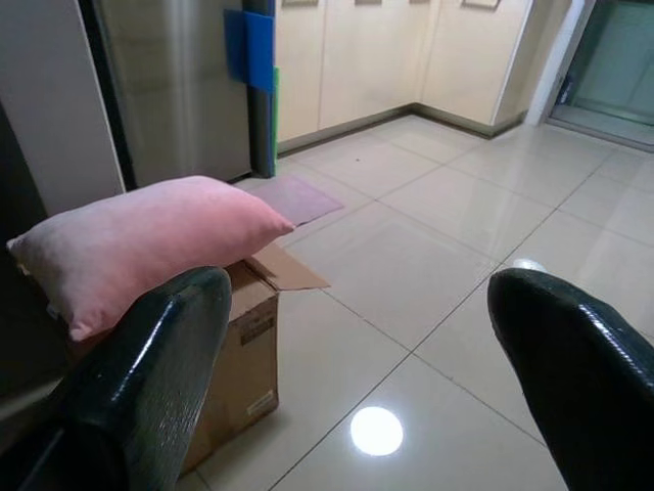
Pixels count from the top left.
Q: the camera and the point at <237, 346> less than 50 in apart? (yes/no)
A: Yes.
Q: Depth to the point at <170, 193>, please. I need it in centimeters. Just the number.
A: 72
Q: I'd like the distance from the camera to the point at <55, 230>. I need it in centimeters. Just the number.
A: 65
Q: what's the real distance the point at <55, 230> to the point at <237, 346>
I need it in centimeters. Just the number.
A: 34
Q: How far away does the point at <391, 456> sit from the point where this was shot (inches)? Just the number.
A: 33
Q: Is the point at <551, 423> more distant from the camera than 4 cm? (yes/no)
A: Yes.
